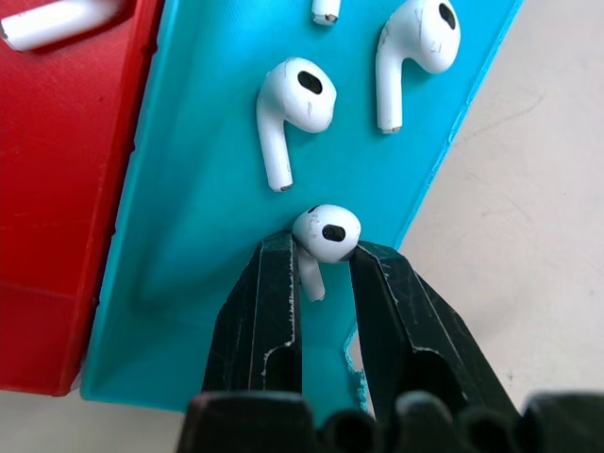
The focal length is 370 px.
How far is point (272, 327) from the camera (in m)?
0.062
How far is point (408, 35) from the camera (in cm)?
8.5
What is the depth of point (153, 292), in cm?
10.3
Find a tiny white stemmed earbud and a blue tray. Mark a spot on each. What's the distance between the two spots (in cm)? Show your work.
Tiny white stemmed earbud: pixel (326, 231), depth ≈ 8.9 cm
Blue tray: pixel (198, 207), depth ≈ 9.7 cm
Difference in the image plane ≈ 3.3 cm
Depth difference = 9.7 - 8.9 = 0.8 cm
Distance = √(difference in the image plane² + depth difference²) = √(3.3² + 0.8²) = 3.4 cm
